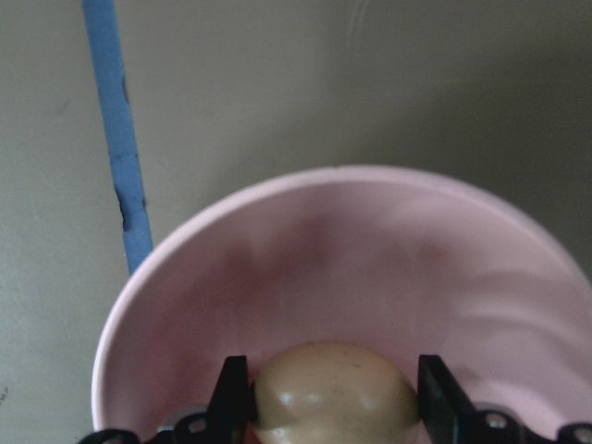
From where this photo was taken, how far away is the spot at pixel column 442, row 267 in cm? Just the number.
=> 13.6
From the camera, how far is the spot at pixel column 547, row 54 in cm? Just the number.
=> 14.0
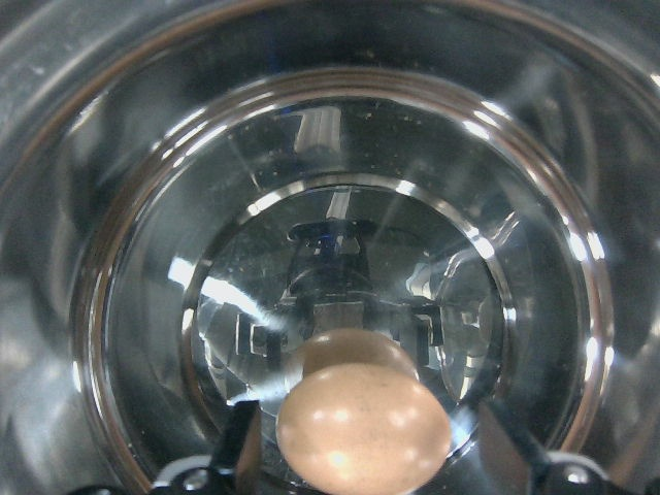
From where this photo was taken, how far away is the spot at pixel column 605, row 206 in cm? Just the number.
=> 15.4
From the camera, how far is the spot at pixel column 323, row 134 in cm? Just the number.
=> 16.7
